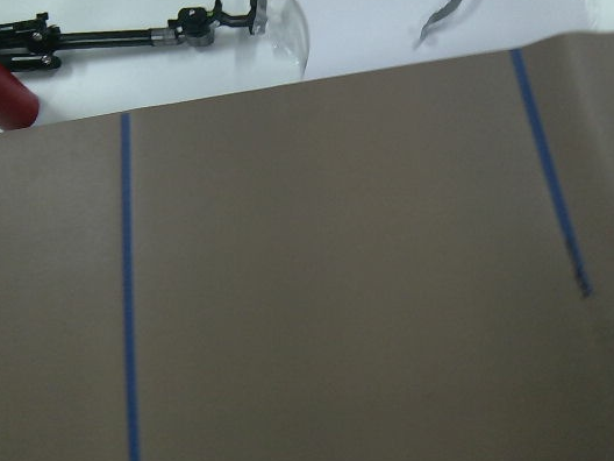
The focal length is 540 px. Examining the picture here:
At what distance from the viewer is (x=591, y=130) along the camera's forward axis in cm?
49.9

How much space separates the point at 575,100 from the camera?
51.1 centimetres

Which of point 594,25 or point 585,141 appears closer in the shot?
point 585,141

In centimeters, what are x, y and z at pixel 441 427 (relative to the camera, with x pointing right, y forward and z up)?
(11.0, 43.7, -16.1)

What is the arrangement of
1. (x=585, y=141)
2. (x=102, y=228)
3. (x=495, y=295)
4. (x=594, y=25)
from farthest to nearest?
(x=594, y=25), (x=102, y=228), (x=585, y=141), (x=495, y=295)

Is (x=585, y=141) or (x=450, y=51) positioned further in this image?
(x=450, y=51)

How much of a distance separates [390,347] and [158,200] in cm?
26.6

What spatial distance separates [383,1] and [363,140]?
0.259m

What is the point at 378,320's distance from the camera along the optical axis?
18.57 inches

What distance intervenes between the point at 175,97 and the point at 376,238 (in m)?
0.346

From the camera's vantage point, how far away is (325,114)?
21.37 inches

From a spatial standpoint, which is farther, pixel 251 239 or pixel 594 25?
pixel 594 25

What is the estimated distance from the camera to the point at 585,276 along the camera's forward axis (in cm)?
45.9

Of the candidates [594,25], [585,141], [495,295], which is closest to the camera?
[495,295]

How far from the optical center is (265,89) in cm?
56.1

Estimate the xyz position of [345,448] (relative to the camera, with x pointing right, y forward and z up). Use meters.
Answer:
(0.032, 0.442, -0.180)

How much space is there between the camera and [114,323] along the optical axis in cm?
50.5

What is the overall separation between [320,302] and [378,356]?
0.070 meters

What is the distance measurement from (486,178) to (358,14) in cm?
30.9

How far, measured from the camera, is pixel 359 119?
21.10 inches

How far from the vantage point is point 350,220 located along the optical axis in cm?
50.4

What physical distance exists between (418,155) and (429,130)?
0.091 feet

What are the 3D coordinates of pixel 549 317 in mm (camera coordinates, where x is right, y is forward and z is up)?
(204, 452, -73)
